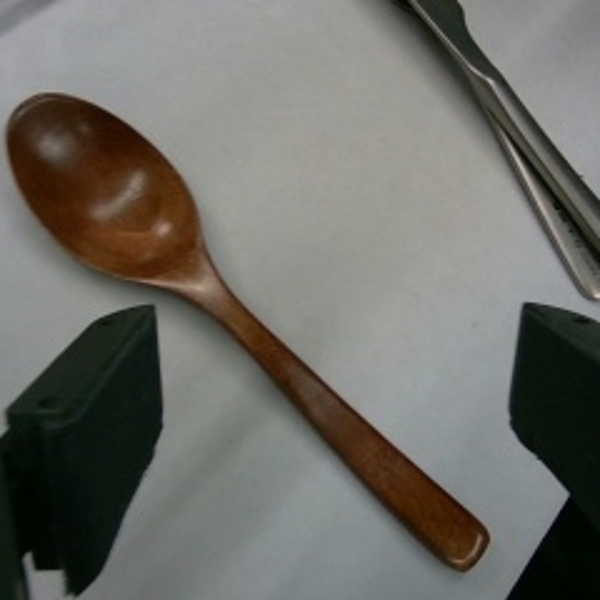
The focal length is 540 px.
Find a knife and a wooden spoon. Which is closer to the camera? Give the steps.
Knife: pixel (548, 161), depth ≈ 19.6 cm
Wooden spoon: pixel (178, 283), depth ≈ 15.6 cm
Compare the depths: 15.6 < 19.6
Closer to the camera: wooden spoon
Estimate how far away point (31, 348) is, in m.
0.15
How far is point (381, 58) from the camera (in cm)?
21.0
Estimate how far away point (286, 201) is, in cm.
18.4
